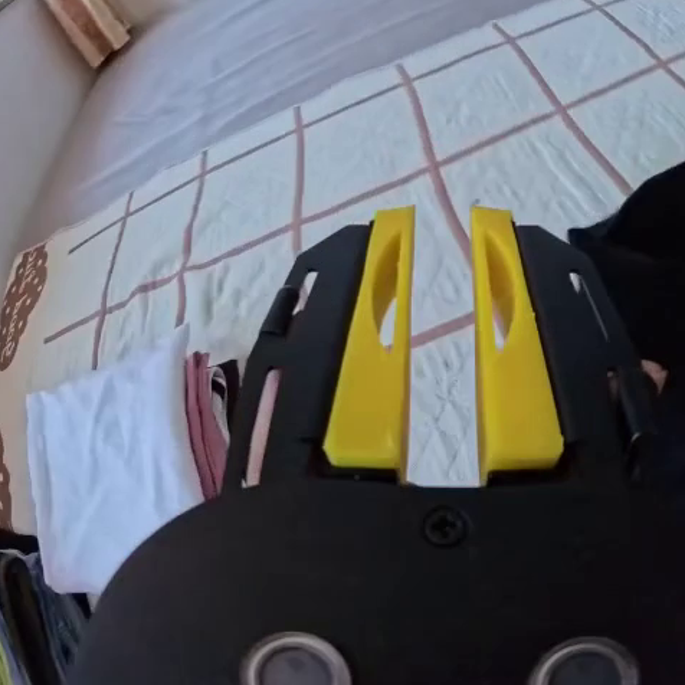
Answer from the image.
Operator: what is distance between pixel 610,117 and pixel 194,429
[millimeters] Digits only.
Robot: 573
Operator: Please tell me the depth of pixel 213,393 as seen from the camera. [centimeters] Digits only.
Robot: 37.5
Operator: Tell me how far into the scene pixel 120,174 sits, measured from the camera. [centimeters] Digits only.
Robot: 82.1
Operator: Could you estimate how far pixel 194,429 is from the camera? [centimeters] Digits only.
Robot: 35.2
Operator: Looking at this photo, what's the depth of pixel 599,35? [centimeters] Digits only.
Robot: 41.1
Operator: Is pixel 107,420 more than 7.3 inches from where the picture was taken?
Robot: Yes
